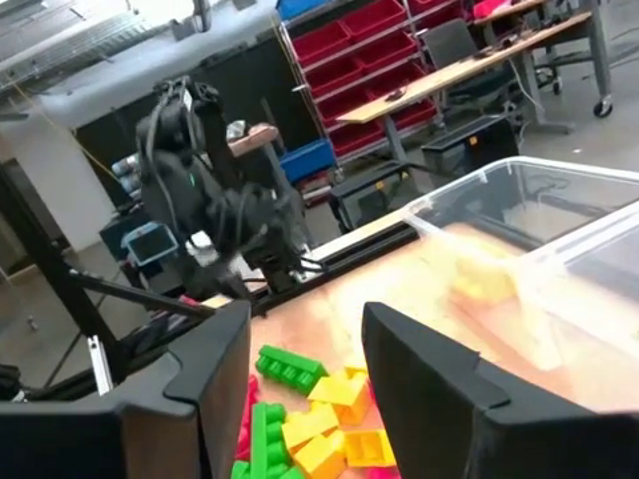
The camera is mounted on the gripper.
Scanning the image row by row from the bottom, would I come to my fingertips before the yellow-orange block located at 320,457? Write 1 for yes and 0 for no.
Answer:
0
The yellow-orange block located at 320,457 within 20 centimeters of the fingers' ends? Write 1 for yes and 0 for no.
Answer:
0
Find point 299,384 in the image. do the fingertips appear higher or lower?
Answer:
higher
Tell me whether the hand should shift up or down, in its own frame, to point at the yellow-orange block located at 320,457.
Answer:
down
